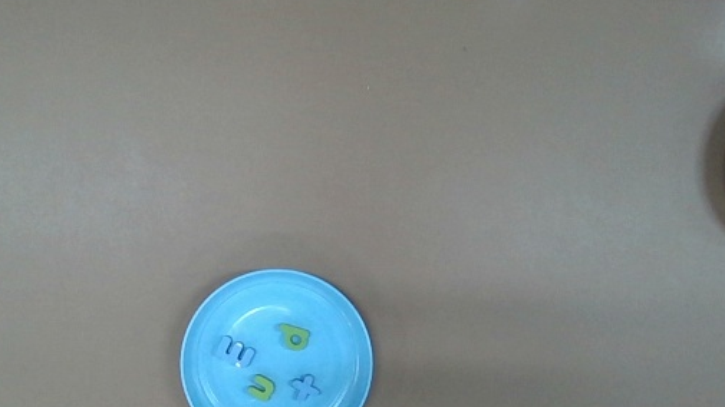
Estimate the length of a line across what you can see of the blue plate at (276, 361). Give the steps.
Real span: about 20.0 cm
Opposite edges: (181, 364), (372, 364)
Apparent span = 372 - 181 = 191 px
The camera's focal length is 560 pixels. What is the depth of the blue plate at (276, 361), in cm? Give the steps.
Distance = focal length * real span / apparent span = 560 * 20.0 / 191 = 58.6 cm
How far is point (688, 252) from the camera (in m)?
0.61
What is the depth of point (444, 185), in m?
0.59
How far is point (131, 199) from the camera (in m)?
0.59
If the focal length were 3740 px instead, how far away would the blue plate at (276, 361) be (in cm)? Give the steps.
Distance = focal length * real span / apparent span = 3740 * 20.0 / 191 = 391.6 cm
